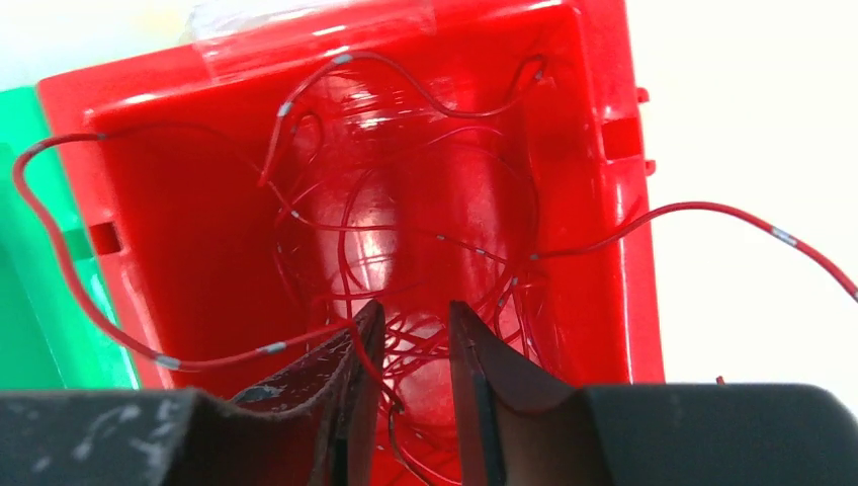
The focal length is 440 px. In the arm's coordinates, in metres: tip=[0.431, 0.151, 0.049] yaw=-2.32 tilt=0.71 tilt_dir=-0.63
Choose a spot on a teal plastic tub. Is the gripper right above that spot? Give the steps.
Teal plastic tub: pixel (58, 353)
Going straight down, the gripper lands at: (425, 287)
Offset right in the image ≈ -0.163 m
Offset up in the image ≈ -0.034 m
Image right, in the arm's axes = (cos(yaw), sin(yaw)) = (cos(-2.32), sin(-2.32)) = (-0.681, -0.732)
Image up, in the arm's axes = (-sin(yaw), cos(yaw)) = (0.732, -0.681)
Move = offset right * image right + offset up * image up = -0.163 * (-0.681, -0.732) + (-0.034) * (0.732, -0.681) = (0.086, 0.142) m
Goal = tip + move = (0.431, 0.151) + (0.086, 0.142) = (0.517, 0.293) m
Length of the move = sqrt(0.086^2 + 0.142^2) = 0.166 m
Lined up (within 0.02 m)? 0.166 >= 0.02, so no
